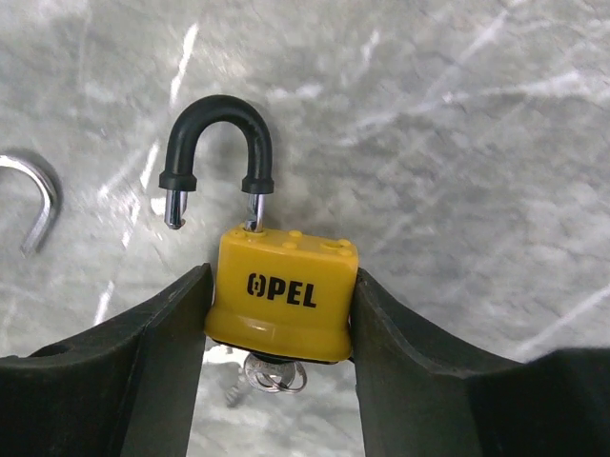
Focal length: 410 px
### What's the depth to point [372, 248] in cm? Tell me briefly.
About 15.3 cm from the camera.

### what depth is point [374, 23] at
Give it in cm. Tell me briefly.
That's 13.0 cm.

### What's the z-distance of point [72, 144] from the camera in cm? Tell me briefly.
The depth is 14.0 cm.

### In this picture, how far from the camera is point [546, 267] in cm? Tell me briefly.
Roughly 15.7 cm.

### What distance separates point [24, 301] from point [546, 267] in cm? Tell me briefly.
approx 20.1 cm

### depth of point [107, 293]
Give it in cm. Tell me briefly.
Point [107, 293] sits about 15.7 cm away.

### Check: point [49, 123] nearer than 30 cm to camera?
Yep.

